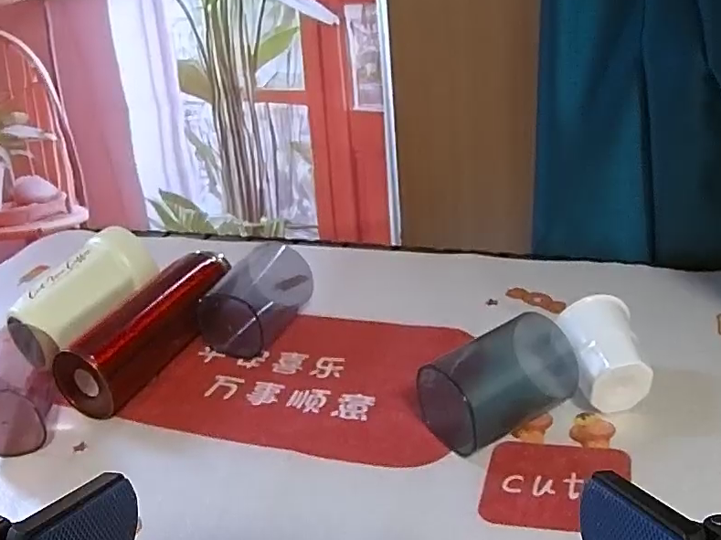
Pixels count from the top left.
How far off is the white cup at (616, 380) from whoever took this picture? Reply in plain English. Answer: Approximately 441mm.
